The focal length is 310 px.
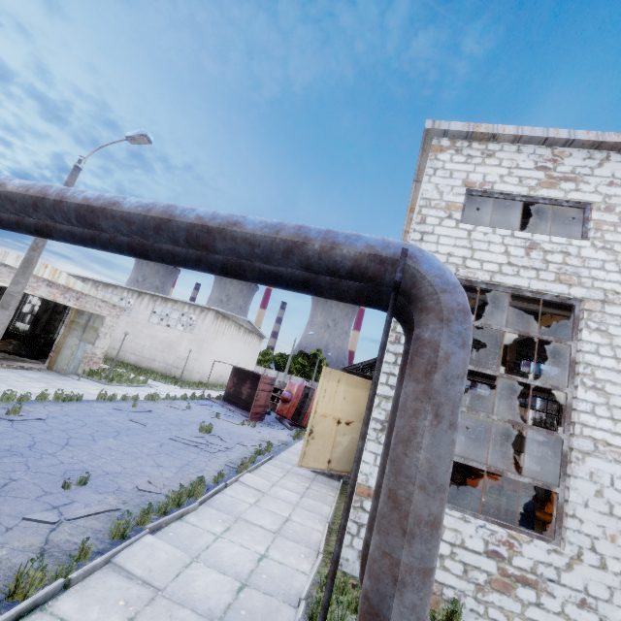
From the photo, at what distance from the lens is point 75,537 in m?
5.27

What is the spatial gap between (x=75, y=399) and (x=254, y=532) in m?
11.1

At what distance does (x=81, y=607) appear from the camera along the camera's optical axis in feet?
13.2

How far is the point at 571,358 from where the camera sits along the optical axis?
6.89 meters

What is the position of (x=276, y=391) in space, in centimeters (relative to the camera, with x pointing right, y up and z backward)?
(-331, -778, -2983)

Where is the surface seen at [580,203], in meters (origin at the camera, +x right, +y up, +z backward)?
(6.69, 2.66, -7.69)

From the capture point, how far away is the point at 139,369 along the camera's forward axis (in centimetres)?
2906

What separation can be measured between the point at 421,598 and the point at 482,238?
7529mm

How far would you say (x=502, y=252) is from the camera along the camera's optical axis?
25.0 feet

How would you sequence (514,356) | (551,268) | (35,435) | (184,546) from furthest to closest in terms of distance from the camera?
(514,356), (35,435), (551,268), (184,546)

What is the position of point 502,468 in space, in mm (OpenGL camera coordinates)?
(10309, -8482, -16703)

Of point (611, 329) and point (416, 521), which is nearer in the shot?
point (416, 521)

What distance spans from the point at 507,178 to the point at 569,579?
882cm

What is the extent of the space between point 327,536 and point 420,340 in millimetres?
7112

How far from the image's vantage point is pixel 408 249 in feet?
11.2

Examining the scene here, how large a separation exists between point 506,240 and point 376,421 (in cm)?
546

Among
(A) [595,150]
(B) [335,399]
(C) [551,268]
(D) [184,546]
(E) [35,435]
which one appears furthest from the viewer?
(B) [335,399]

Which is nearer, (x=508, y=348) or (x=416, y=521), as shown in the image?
(x=416, y=521)

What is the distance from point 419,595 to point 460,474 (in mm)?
17512

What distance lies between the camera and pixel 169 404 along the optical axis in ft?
61.2

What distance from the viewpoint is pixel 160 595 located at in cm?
457

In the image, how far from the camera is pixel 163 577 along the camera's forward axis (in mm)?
4887

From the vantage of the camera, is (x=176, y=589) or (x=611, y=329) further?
(x=611, y=329)
